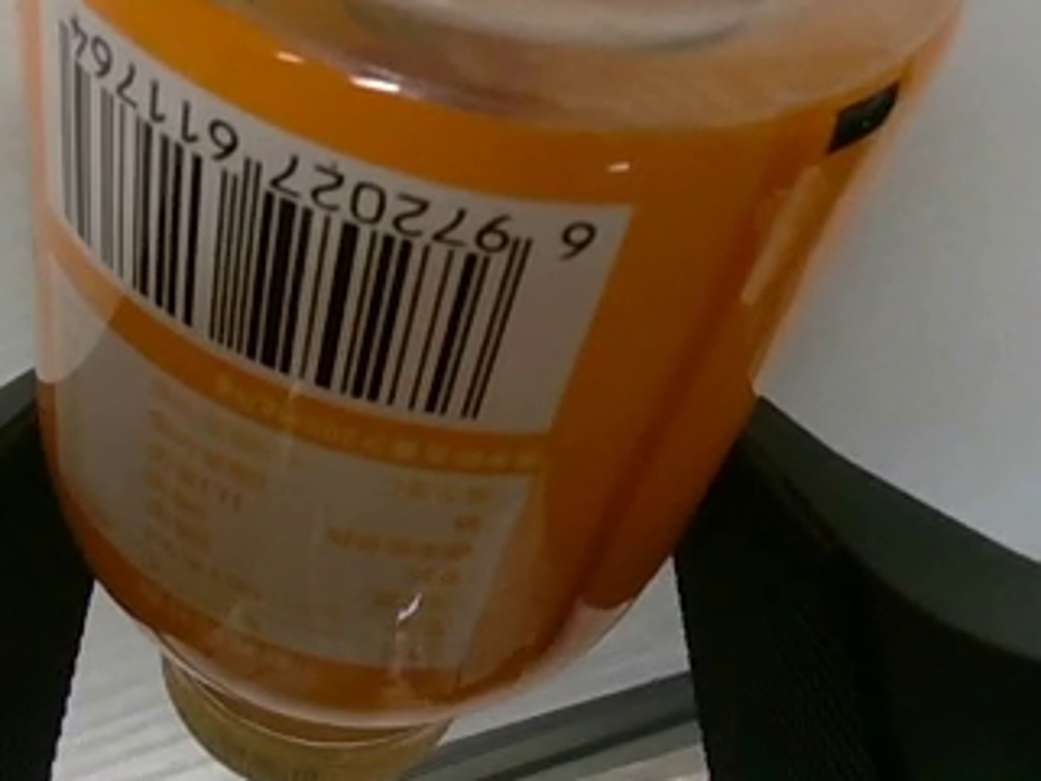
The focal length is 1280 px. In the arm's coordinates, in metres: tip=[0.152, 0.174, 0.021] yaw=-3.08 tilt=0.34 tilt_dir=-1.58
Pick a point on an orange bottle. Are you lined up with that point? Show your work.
Orange bottle: at (449, 189)
Where the gripper would land: (394, 377)
Error right in the picture ≈ 0.005 m
Error up in the picture ≈ 0.053 m
Picture right, in the arm's axes = (cos(yaw), sin(yaw)) = (cos(-3.08), sin(-3.08)) = (-0.998, -0.062)
Picture up, in the arm's axes = (-sin(yaw), cos(yaw)) = (0.062, -0.998)
Move = error right · picture right + error up · picture up = 0.005 · (-0.998, -0.062) + 0.053 · (0.062, -0.998) = (-0.002, -0.053) m
Goal = tip + move = (0.152, 0.174) + (-0.002, -0.053) = (0.150, 0.121) m
Length of the move = √((-0.002)² + (-0.053)²) = 0.053 m
Lined up (within 0.02 m)? 0.053 ≥ 0.02, so no
